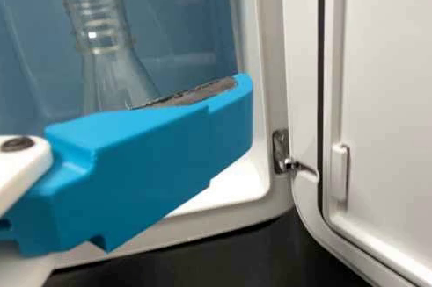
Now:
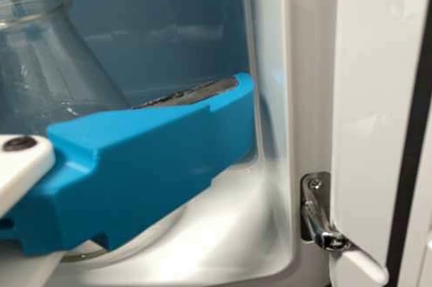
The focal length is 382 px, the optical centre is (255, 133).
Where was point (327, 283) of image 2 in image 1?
[293, 206]
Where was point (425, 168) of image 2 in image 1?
[326, 110]
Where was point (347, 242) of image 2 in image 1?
[298, 165]
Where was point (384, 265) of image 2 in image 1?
[317, 170]
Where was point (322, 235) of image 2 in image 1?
[285, 163]
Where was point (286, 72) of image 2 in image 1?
[261, 72]
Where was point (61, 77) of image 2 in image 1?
[127, 83]
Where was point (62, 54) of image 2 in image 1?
[129, 70]
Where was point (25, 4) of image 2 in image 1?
[112, 41]
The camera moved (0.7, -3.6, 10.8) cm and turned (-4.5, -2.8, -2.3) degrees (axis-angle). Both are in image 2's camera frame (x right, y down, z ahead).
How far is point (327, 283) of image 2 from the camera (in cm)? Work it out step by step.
Same point in image 1: (293, 206)
Lens distortion: small
With the camera's turn undone = (293, 206) rotated by (4.5, 2.8, 2.3) degrees = (309, 177)
Parallax in y = 177 − 283 = -106 px
Pixels from centre = 177 − 133 = 44 px
Depth = (focal length × move down − pixels from centre × move ahead) ÷ parallax = (382 × (-3.6) − 44 × 10.8) ÷ (-106) = (-1375.2 − 475.2) ÷ (-106) = -1850.4 ÷ (-106) = 17.5 cm
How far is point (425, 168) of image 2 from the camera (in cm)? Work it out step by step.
Same point in image 1: (326, 110)
Lens distortion: small
With the camera's turn undone = (326, 110) rotated by (4.5, 2.8, 2.3) degrees = (348, 83)
Parallax in y = 83 − 168 = -85 px
Pixels from centre = 83 − 133 = -50 px
Depth = (focal length × move down − pixels from centre × move ahead) ÷ parallax = (382 × (-3.6) − (-50) × 10.8) ÷ (-85) = (-1375.2 − (-540)) ÷ (-85) = -835.2 ÷ (-85) = 9.8 cm
